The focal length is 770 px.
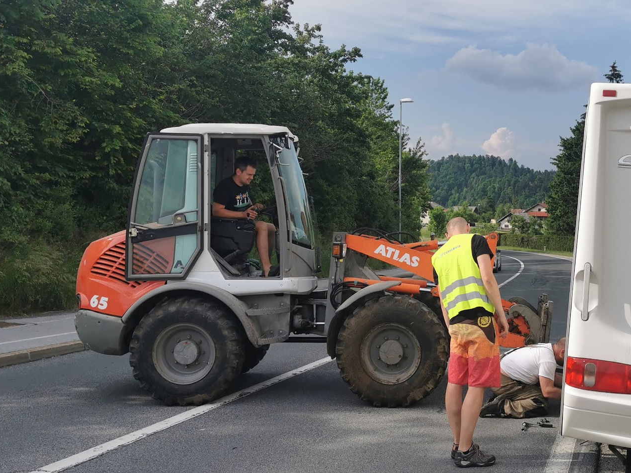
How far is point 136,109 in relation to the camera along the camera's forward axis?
69.3 feet

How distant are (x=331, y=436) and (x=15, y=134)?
13.2 metres

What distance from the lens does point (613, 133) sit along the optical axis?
4.40 metres

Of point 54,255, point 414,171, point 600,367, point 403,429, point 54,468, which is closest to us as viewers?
point 600,367

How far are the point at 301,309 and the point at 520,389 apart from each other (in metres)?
2.25

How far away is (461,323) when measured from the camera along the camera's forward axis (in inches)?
212

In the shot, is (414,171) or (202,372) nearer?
(202,372)

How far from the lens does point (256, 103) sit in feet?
88.3

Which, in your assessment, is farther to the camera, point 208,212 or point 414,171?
point 414,171

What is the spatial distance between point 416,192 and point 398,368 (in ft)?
177

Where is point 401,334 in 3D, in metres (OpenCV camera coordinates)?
(0.78, 0.89, 7.02)

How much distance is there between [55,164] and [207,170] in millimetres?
13356

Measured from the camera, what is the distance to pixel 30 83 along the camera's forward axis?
17.0 m

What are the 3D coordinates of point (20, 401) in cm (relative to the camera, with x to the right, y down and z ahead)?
(-285, 160, 748)

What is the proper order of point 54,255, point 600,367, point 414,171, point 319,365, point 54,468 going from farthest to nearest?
point 414,171
point 54,255
point 319,365
point 54,468
point 600,367

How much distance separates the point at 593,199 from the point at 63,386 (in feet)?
19.8

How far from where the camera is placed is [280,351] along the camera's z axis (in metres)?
10.7

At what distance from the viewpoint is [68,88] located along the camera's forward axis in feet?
62.5

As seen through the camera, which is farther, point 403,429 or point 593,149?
point 403,429

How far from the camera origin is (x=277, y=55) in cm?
3492

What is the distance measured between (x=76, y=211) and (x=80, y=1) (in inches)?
208

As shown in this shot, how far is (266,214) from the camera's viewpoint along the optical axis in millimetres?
7673

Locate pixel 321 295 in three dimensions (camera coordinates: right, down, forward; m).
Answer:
(0.07, 0.60, 7.84)
